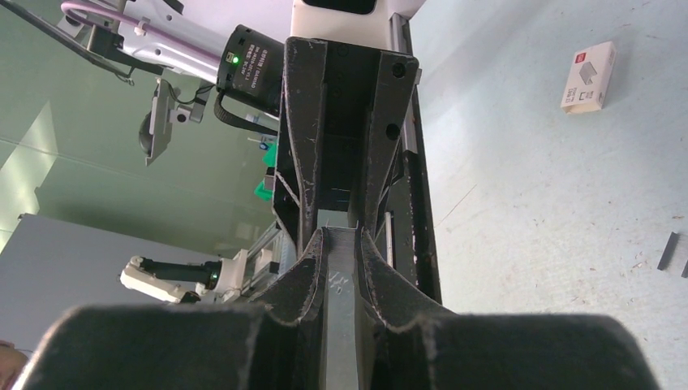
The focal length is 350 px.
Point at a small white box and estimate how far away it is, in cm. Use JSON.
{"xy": [593, 60], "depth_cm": 29.4}
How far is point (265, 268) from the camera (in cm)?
92.1
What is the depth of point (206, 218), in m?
1.977
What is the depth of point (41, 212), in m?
1.784
